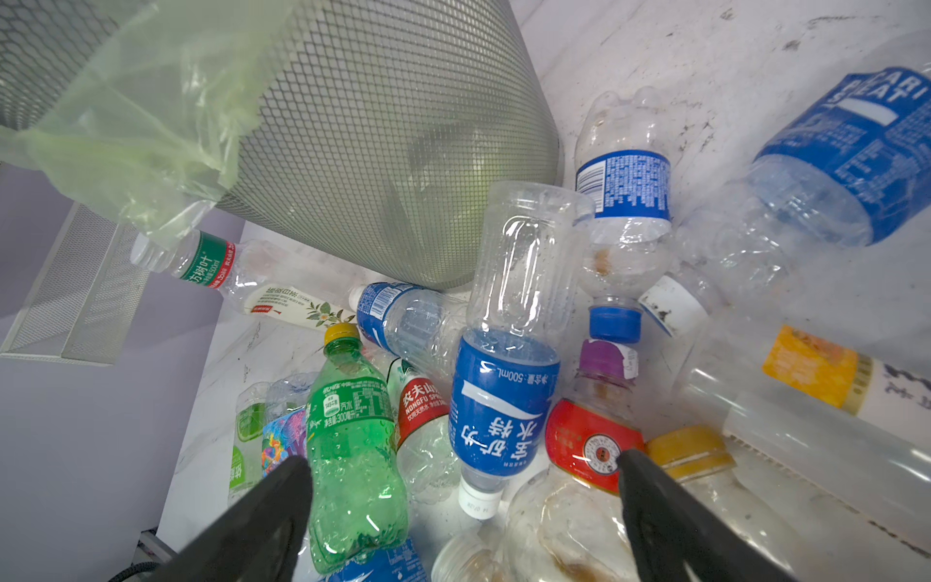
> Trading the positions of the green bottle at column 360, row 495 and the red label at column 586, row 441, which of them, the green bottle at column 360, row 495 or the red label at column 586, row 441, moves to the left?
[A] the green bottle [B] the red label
[B] the red label
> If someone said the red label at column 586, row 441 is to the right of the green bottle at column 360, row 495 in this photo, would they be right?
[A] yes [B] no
[A] yes
